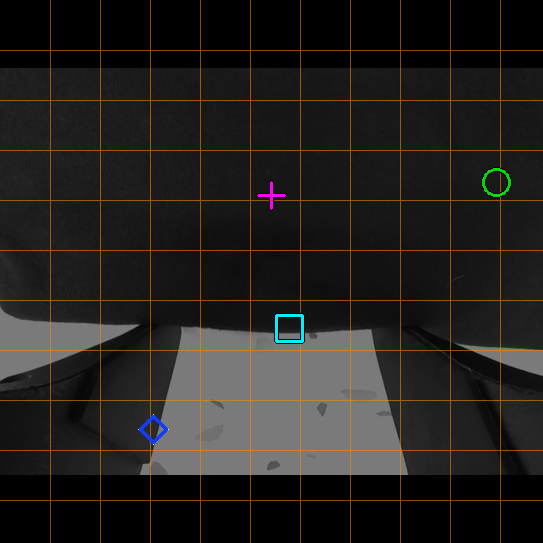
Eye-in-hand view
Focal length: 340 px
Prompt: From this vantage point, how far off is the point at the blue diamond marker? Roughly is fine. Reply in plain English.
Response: Seen from the camera, the point at the blue diamond marker lies at a depth of 119 millimeters.

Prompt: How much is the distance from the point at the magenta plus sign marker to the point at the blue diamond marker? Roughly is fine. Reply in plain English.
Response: From the point at the magenta plus sign marker to the point at the blue diamond marker it is 92 millimeters.

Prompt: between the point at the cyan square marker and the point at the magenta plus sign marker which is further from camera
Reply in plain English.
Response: Between the point at the magenta plus sign marker and the point at the cyan square marker, the one that lies farther from the camera is the point at the cyan square marker.

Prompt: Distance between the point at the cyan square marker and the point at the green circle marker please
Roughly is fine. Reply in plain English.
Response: The estimated distance from the point at the green circle marker to the point at the cyan square marker is 86 millimeters.

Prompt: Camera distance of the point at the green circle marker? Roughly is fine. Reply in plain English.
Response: The point at the green circle marker appears at a camera distance of 108 millimeters.

